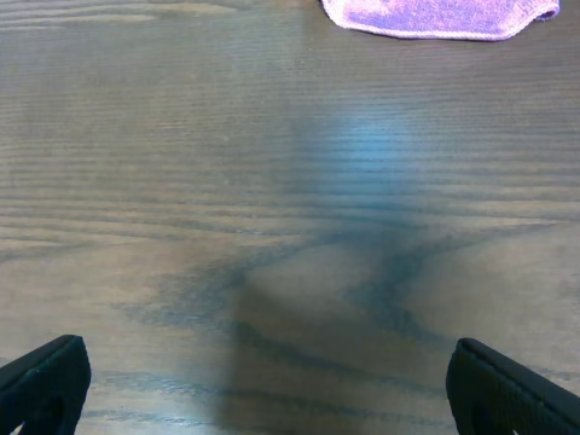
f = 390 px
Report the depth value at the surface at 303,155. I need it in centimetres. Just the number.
23.1
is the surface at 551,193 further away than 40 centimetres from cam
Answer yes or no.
No.
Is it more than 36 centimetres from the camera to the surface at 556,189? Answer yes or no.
No.
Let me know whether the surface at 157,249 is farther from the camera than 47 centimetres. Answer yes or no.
No.
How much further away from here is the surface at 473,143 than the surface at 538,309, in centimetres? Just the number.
3.8
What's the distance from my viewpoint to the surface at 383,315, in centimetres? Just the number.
19.2
